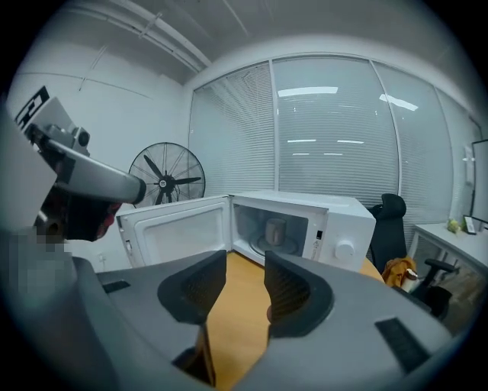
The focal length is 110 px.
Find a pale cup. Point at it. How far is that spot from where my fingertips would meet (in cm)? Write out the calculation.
Where the fingertips would meet: at (237, 248), depth ≈ 10.7 cm
Pale cup: at (276, 231), depth ≈ 41.6 cm
Forward = object depth − fingertip depth = 41.6 − 10.7 = 30.9 cm
Right of the fingertips ≈ 12.7 cm
Down from the fingertips ≈ 8.4 cm
Total distance = √(forward² + right² + down²) = √(30.9² + 12.7² + 8.4²) = 34.4 cm
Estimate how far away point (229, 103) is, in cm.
105.6
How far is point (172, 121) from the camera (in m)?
1.23
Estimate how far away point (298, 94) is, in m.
0.76
